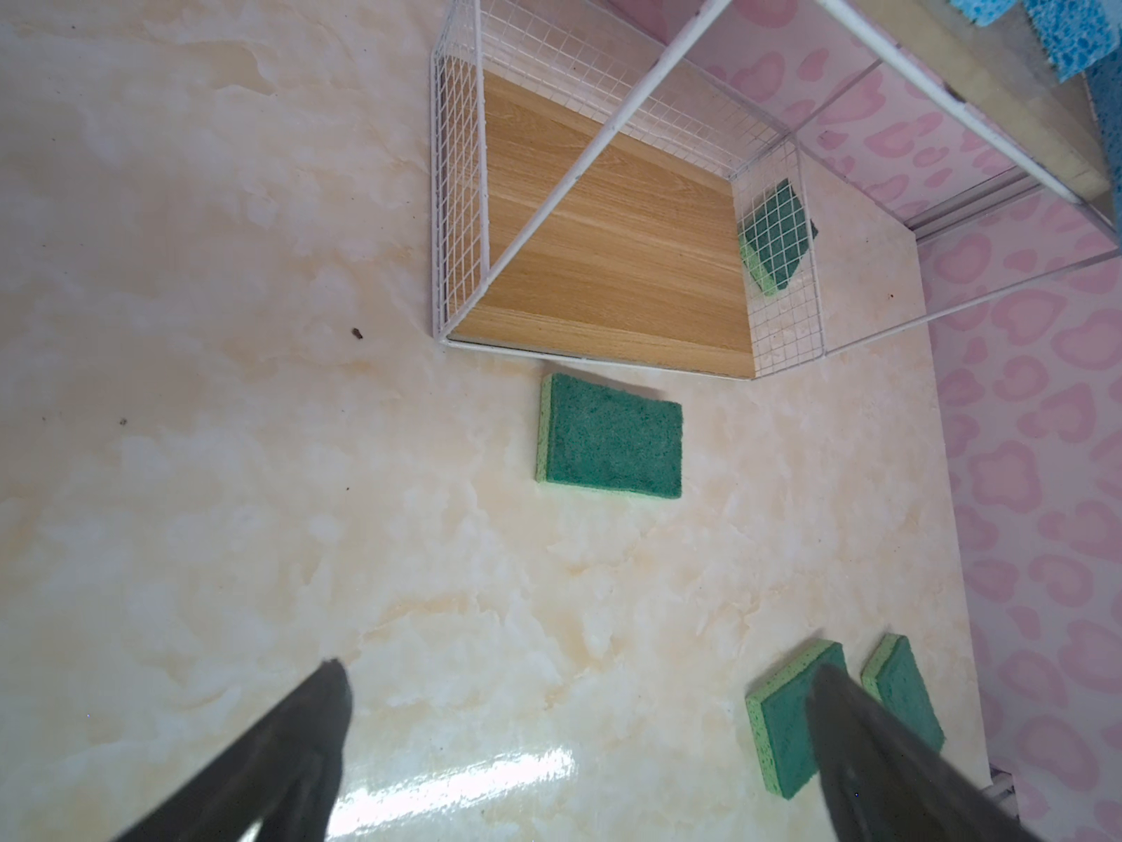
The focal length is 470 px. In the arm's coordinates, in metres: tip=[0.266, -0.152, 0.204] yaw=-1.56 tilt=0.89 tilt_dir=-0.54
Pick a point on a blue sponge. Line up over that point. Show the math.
Blue sponge: pixel (1076, 27)
Spot straight below the gripper: (382, 599)
Offset right in the image ≈ 0.173 m
Offset up in the image ≈ 0.200 m
Image right, in the arm's axes = (cos(yaw), sin(yaw)) = (cos(-1.56), sin(-1.56)) = (0.011, -1.000)
Image up, in the arm's axes = (-sin(yaw), cos(yaw)) = (1.000, 0.011)
Move = offset right * image right + offset up * image up = 0.173 * (0.011, -1.000) + 0.200 * (1.000, 0.011) = (0.202, -0.171) m
New position = tip + move = (0.266, -0.152) + (0.202, -0.171) = (0.468, -0.323) m
Distance to move = sqrt(0.202^2 + (-0.171)^2) = 0.265 m
Lined up before the move (within 0.02 m)? 0.265 >= 0.02, so no
